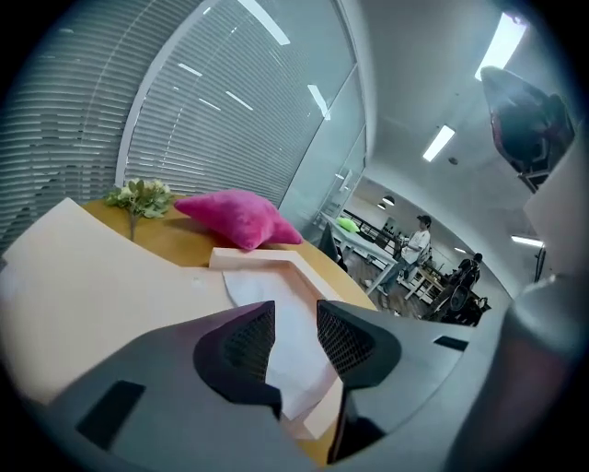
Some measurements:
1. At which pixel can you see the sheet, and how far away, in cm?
x=296, y=364, 17.8 centimeters
